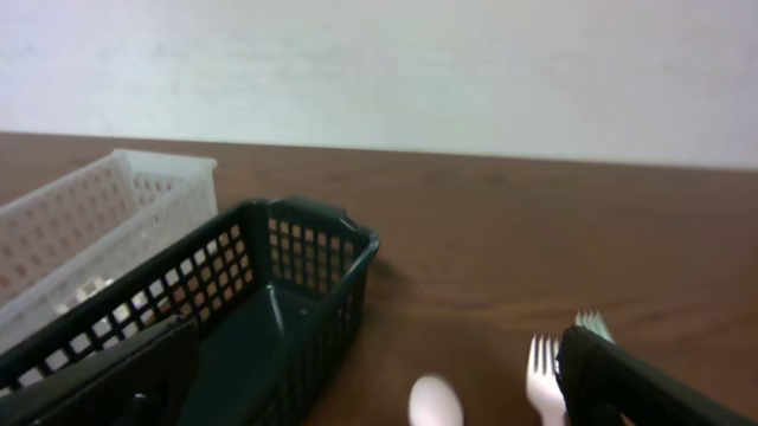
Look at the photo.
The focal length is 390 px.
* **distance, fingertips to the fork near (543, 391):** 22.3 cm
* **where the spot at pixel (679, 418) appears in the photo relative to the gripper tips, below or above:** below
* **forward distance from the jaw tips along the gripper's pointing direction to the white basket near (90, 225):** 25.9 cm
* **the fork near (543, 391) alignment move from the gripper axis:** right 11.5 cm, down 15.1 cm
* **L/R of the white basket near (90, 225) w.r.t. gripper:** left
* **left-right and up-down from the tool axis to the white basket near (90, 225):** left 28.1 cm, down 9.6 cm
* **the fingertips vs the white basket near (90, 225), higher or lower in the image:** lower
